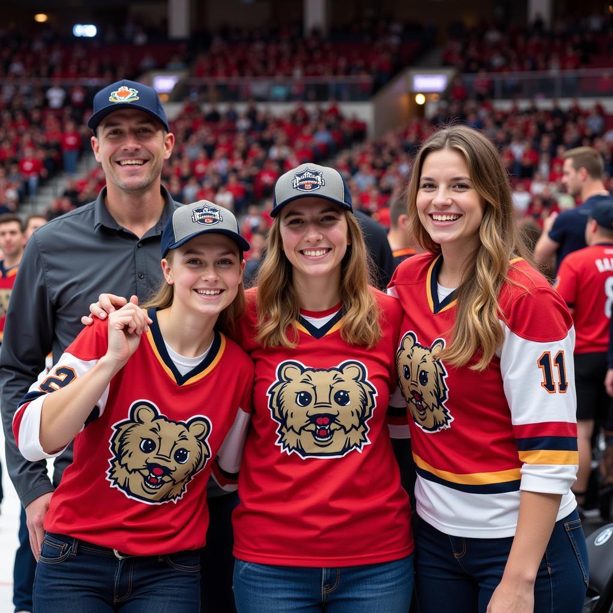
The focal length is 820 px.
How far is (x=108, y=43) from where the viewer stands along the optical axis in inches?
1133

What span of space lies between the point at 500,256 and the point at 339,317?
1.54 feet

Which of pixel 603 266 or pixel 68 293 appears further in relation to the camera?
pixel 603 266

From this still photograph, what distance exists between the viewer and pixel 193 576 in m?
2.21

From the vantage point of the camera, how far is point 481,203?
2.12 m

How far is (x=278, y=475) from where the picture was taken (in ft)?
7.13

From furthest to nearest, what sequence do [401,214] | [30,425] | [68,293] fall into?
[401,214] → [68,293] → [30,425]

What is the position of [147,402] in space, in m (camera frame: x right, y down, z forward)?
(-0.42, 0.25, 2.14)

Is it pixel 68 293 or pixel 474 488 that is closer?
pixel 474 488

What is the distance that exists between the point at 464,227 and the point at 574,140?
48.4ft

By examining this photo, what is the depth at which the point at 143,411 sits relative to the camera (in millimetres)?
2141

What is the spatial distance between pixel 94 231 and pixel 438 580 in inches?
58.3

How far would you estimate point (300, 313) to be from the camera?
7.54ft

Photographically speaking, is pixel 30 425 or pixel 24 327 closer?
pixel 30 425

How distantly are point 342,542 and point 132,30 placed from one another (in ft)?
96.4

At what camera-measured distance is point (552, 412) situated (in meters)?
1.97

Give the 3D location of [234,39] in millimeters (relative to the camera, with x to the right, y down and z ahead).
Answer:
(-2391, -8859, 27203)

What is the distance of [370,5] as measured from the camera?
2972cm

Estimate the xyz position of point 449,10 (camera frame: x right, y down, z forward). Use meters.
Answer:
(5.07, -10.51, 29.14)

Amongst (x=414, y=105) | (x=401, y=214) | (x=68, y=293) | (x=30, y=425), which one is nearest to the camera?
(x=30, y=425)

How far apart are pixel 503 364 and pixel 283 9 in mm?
30989

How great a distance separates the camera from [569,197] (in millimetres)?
11344

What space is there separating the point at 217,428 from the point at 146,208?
2.75 feet
